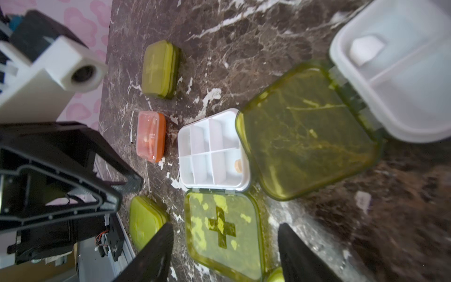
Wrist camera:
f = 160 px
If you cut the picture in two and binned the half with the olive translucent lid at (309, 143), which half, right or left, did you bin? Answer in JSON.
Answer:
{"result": "right"}
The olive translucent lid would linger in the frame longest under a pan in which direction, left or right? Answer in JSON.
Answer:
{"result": "right"}
